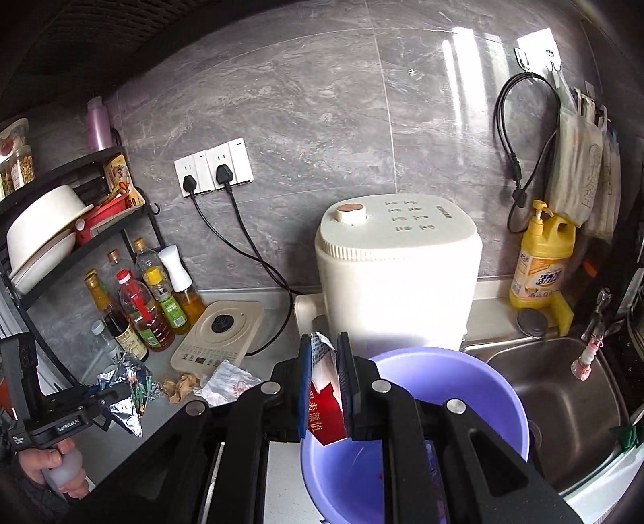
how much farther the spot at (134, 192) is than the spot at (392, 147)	0.070 m
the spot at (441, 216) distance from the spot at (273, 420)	0.289 m
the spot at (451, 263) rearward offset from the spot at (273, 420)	0.158 m
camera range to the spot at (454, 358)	0.211 m
